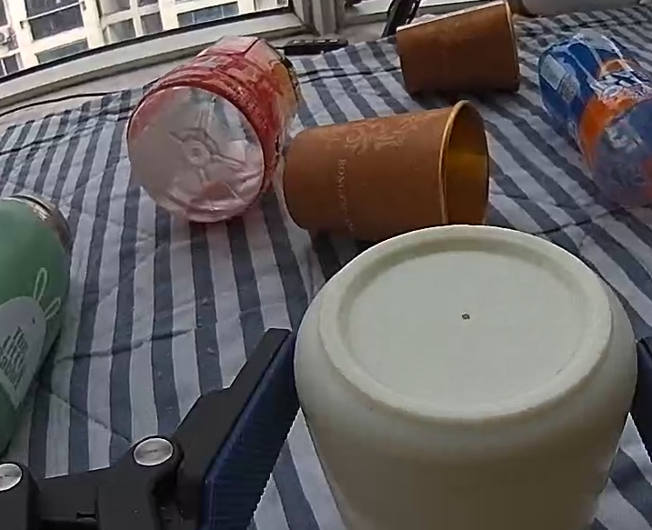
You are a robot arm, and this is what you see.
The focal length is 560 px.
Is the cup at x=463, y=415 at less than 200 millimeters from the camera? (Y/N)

Y

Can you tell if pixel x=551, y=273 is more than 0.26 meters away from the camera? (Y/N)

N

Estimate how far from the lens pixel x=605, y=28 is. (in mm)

About 468 millimeters

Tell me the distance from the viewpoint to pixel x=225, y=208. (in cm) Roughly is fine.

About 29 centimeters

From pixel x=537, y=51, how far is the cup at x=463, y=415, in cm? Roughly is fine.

About 45 centimeters

